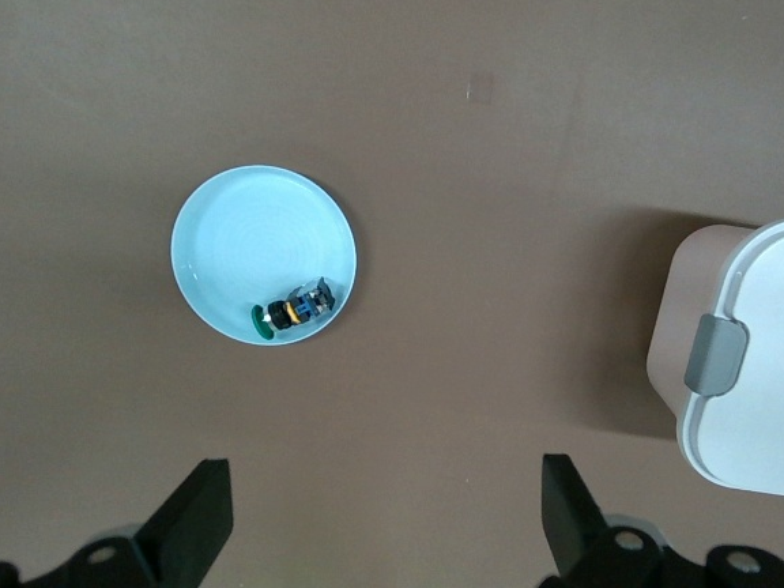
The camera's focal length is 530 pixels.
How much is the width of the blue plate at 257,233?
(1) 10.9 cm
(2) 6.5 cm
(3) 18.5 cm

3

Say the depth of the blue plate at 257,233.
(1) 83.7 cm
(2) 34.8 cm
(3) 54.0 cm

3

